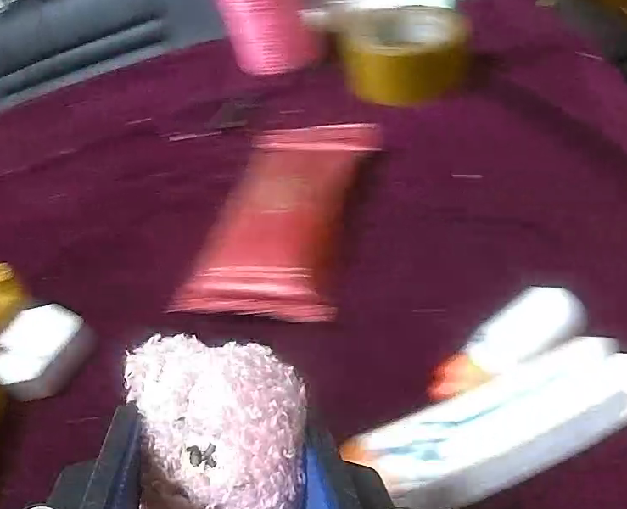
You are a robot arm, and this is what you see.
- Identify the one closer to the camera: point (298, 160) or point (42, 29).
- Point (298, 160)
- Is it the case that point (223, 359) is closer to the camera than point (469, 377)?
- Yes
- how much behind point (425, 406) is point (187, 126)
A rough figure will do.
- 26 cm
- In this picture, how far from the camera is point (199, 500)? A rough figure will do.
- 10 cm
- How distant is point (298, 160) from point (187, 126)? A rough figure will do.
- 18 cm
